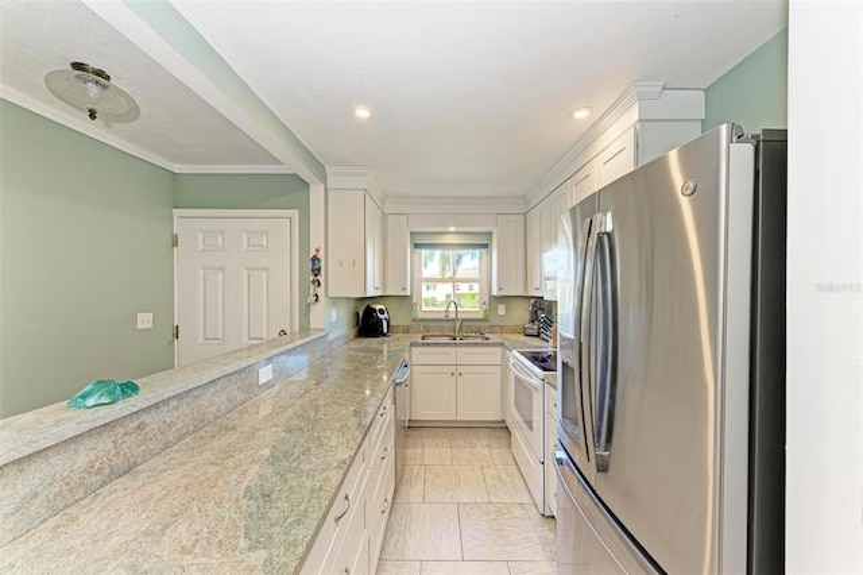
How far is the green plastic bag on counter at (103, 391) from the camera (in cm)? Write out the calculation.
Endpoints: (67, 401), (140, 387)
Physical span ≈ 20.9 cm
Apparent span = √((140 − 67)² + (401 − 387)²) = 74 px
Focal length ≈ 350 px
Depth = focal length × physical span / apparent span = 350 × 20.9 / 74 = 98.9 cm
